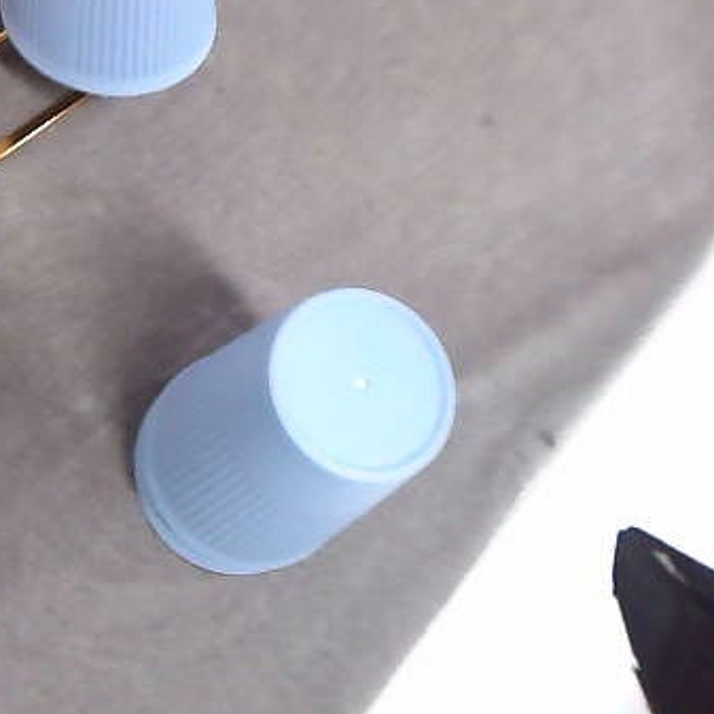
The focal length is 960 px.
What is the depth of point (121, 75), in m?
0.365
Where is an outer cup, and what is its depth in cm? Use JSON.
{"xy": [282, 435], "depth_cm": 26.1}
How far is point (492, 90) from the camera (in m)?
0.489
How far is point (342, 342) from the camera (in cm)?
27.1
